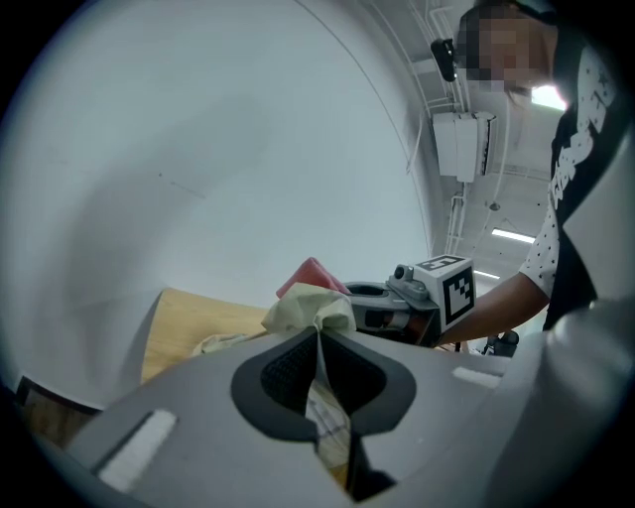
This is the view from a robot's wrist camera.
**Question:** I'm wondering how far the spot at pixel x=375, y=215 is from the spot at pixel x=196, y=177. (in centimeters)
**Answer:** 88.6 cm

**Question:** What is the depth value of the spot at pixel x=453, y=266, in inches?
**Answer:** It's about 5.5 in away.

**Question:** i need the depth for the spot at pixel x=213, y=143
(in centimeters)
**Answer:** Maybe 28.9 cm.

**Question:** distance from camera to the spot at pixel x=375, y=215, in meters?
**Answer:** 0.880 m.

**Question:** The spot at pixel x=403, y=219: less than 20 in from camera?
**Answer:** no

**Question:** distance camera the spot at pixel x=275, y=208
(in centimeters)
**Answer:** Its depth is about 45.3 cm.

